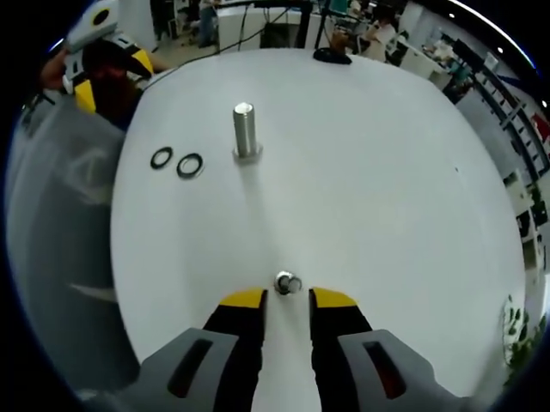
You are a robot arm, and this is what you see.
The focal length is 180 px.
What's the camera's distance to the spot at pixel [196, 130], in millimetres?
The depth is 210 mm.
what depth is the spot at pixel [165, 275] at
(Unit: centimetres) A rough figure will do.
The depth is 14 cm.
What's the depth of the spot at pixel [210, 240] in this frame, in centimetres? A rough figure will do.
The camera is 16 cm from the spot at pixel [210, 240].
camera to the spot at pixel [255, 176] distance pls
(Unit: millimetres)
About 188 mm from the camera.
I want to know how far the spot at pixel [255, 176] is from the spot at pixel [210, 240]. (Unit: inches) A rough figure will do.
My estimate is 3 in.
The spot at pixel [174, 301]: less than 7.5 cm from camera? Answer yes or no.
No.
